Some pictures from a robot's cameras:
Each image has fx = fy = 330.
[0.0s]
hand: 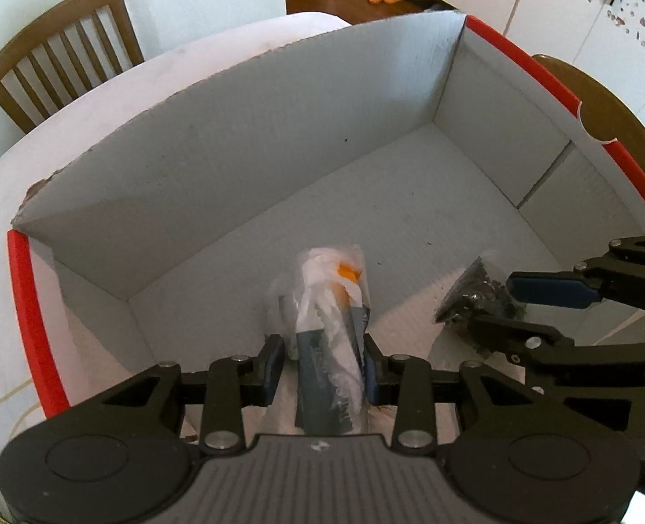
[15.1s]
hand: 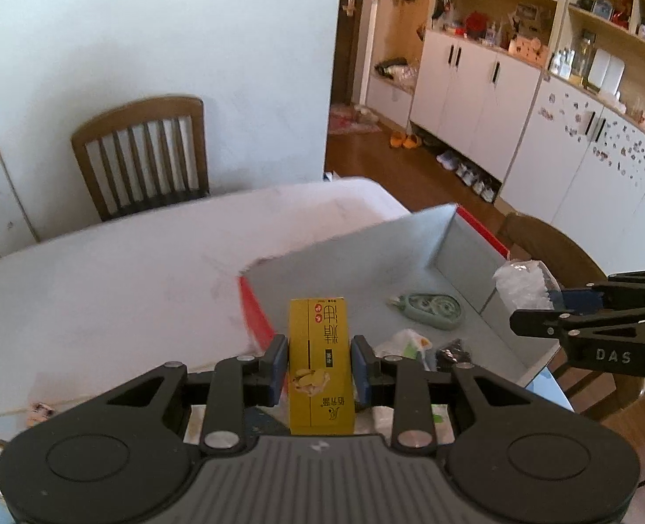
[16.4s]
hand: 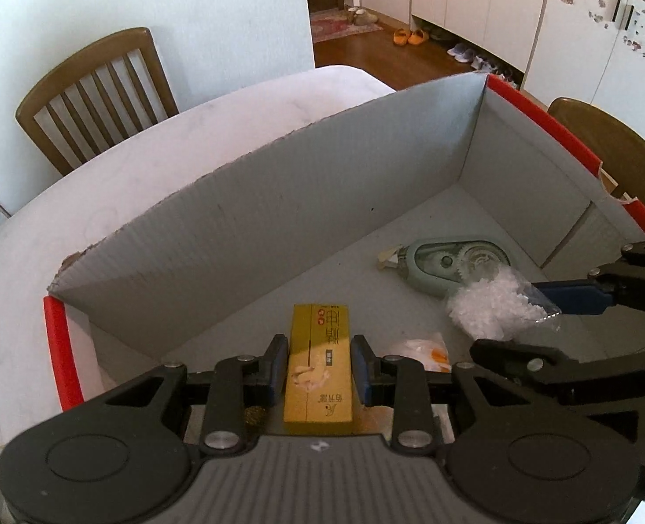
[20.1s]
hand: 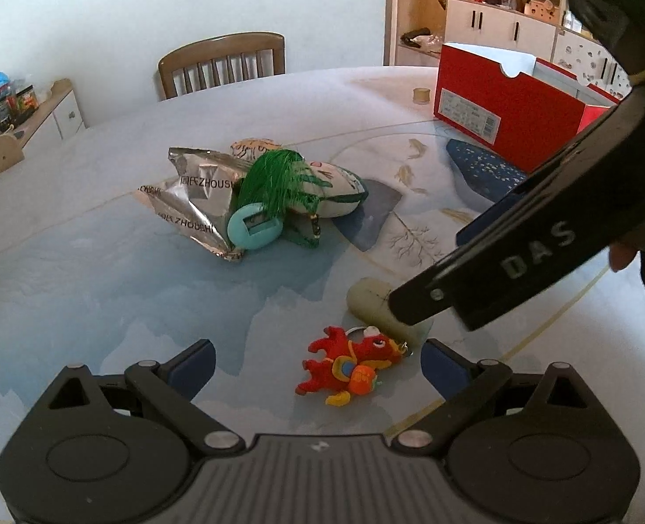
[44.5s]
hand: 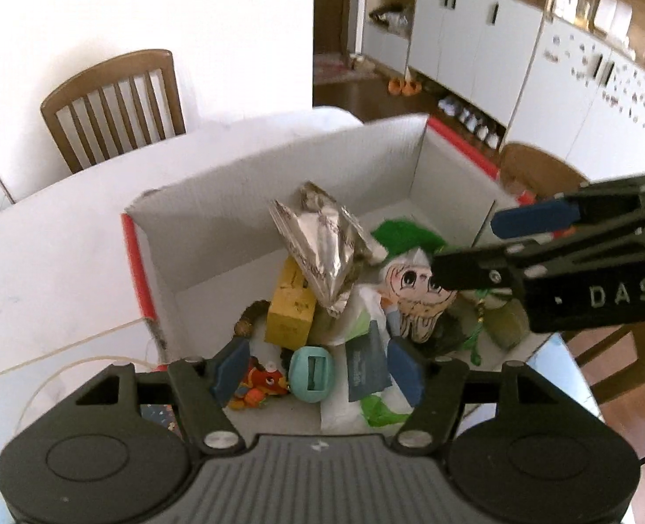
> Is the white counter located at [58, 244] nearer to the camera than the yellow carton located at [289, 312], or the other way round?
The yellow carton
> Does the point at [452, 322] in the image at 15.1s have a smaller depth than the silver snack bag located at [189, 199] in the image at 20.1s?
No
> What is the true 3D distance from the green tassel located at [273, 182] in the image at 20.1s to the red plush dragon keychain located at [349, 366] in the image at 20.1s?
~139 millimetres
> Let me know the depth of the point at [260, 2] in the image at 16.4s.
~804 millimetres
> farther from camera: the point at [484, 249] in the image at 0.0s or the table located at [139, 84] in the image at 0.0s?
The table located at [139, 84] in the image at 0.0s
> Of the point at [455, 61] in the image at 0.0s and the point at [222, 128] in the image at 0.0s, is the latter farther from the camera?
No
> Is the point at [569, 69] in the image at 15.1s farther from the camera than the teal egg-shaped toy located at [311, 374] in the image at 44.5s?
Yes
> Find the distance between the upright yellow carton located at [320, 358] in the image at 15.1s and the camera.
~147 millimetres
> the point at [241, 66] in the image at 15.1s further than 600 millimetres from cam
Yes
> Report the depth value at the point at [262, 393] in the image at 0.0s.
~99 millimetres
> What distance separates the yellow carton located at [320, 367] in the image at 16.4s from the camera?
~151 millimetres
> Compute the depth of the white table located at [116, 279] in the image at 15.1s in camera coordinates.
~397 millimetres
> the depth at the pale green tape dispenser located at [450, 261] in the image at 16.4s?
~210 millimetres
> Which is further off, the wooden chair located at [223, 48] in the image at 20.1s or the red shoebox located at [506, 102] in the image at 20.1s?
The wooden chair
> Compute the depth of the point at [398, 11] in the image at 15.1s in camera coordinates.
~2278 millimetres
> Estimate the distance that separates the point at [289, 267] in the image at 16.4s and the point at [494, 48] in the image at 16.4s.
~2046 millimetres
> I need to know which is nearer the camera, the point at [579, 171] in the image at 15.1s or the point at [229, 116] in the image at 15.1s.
The point at [229, 116] in the image at 15.1s
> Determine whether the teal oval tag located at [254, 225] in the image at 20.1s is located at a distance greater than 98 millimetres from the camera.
Yes
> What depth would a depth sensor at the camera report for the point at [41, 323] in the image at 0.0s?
~88 millimetres
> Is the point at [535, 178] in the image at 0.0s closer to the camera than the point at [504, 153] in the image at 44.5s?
Yes
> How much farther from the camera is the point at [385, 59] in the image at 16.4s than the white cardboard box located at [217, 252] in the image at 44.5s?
1534 millimetres
